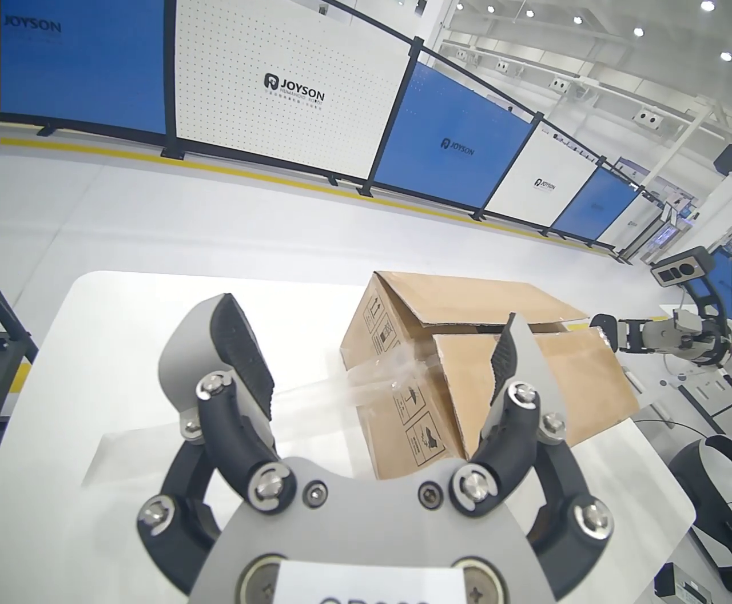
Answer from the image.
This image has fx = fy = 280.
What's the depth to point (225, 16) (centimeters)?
Looks like 143.3 centimeters.
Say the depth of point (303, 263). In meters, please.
I'd say 1.559 meters.
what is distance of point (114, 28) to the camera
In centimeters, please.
About 129.0 centimeters from the camera.
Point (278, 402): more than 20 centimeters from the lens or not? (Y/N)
Y.
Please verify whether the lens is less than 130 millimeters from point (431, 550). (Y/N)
Y.
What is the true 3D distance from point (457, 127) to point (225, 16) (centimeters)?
approx 185.9 centimeters
